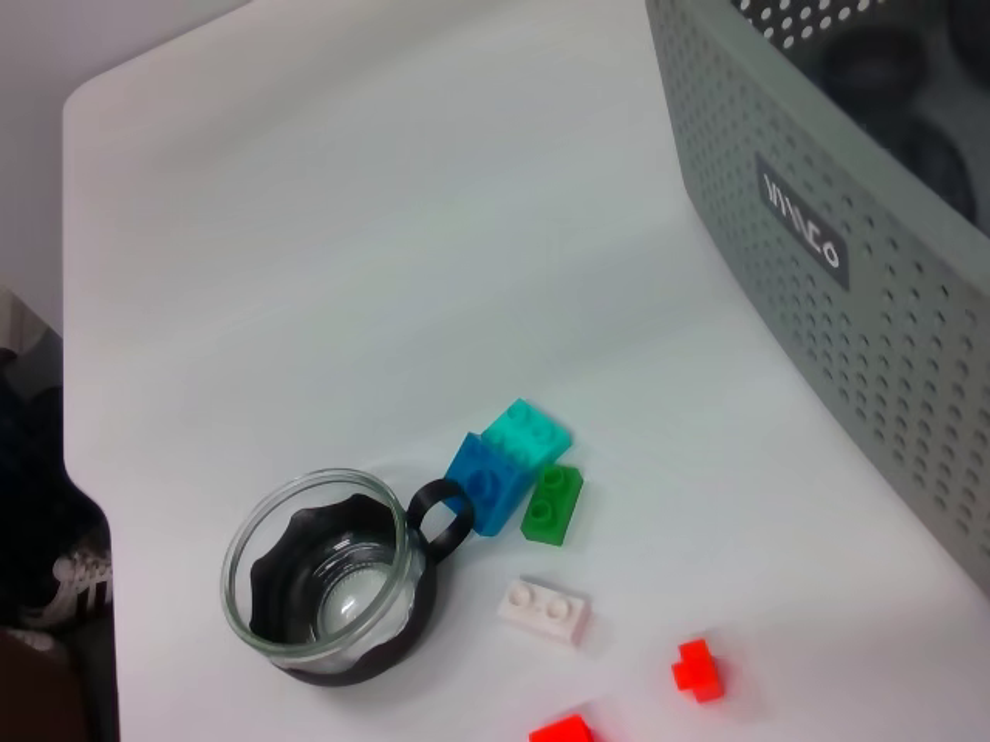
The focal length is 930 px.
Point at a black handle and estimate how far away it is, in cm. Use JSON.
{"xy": [441, 490], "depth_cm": 36.2}
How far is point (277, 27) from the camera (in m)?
0.696
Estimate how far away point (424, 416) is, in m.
0.434
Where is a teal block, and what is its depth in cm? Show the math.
Position in the image: (523, 433)
Endpoints: (500, 417), (556, 457)
Apparent size = √((556 − 500)² + (457 − 417)²) = 69 px
Physical size ≈ 3.1 cm
Depth = focal length × physical size ÷ apparent size = 930 × 3.1 ÷ 69 = 41.8 cm
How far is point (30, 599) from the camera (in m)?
1.347
